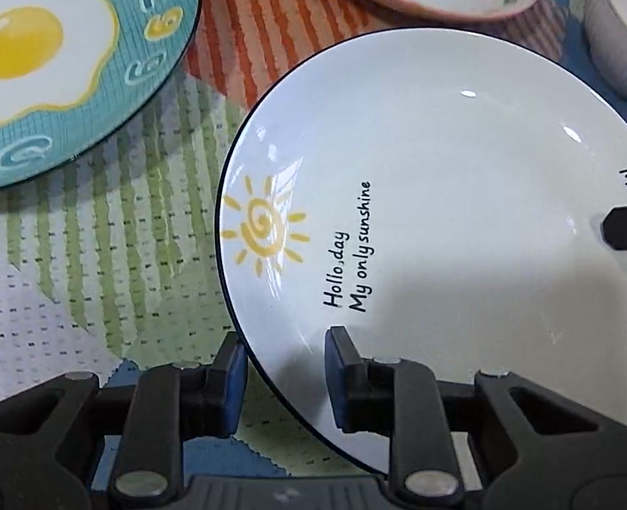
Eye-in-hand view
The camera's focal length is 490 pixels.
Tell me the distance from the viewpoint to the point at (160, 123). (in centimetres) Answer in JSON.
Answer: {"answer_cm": 21.9}
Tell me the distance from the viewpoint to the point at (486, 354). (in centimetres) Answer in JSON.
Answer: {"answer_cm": 18.6}
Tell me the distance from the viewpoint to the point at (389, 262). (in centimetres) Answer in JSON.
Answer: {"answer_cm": 19.3}
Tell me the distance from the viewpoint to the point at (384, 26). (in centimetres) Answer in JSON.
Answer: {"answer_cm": 26.8}
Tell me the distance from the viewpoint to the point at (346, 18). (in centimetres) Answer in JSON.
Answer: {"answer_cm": 26.3}
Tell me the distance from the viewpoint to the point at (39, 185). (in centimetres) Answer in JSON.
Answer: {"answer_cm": 19.7}
